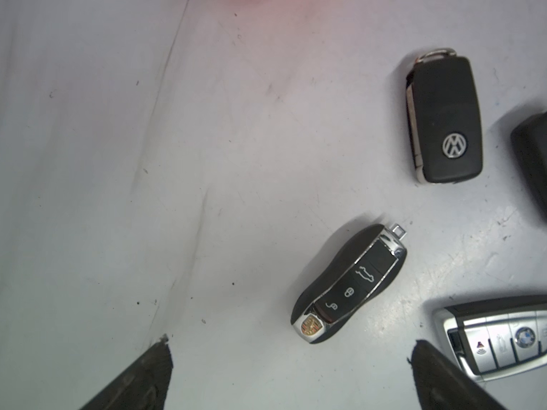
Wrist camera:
### How far is the Porsche key near (x=346, y=286) displaced sideways from the gripper fingers? Reply in plain English.
Roughly 0.034 meters right.

### Please say distance from gripper finger tip until the silver BMW fob near (x=503, y=334). Reply in plain English.
0.129 meters from the fingertips.

### would 0.02 meters of forward travel leave the gripper short of the Porsche key near (x=346, y=286)
Yep.

